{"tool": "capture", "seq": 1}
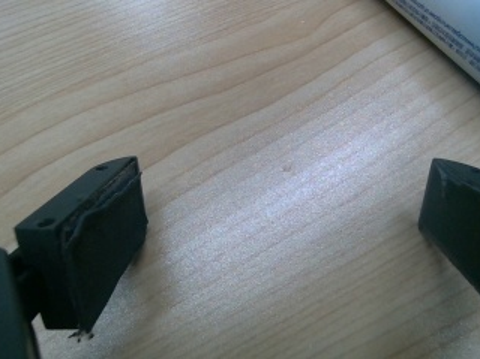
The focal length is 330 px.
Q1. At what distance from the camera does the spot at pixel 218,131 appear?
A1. 0.118 m

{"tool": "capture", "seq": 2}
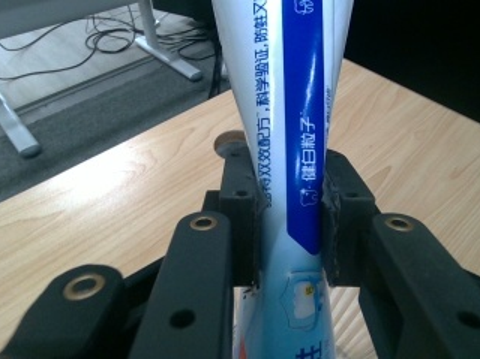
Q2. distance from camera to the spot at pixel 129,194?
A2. 0.310 m

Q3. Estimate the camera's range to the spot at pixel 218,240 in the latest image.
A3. 0.070 m

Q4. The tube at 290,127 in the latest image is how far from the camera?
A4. 0.086 m

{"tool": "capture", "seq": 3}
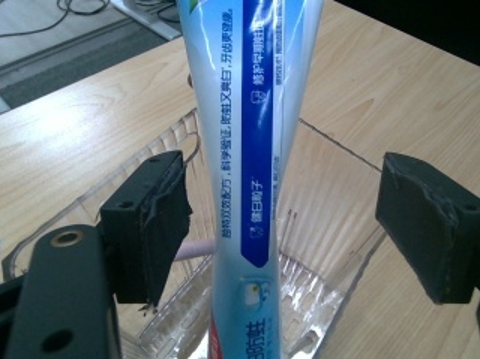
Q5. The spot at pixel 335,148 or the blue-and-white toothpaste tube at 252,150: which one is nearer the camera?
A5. The blue-and-white toothpaste tube at 252,150

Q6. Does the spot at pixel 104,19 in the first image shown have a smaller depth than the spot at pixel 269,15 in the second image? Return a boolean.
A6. False

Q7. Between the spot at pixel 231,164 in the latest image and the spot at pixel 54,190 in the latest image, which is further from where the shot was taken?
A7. The spot at pixel 54,190 in the latest image

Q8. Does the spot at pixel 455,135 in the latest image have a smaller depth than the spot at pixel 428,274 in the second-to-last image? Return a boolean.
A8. False

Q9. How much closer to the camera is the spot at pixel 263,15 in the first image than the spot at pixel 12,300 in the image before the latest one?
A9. 0.107 m

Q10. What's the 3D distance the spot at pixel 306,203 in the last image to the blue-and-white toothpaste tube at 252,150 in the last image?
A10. 0.071 m

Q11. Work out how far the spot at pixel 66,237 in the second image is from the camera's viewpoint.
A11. 0.281 m

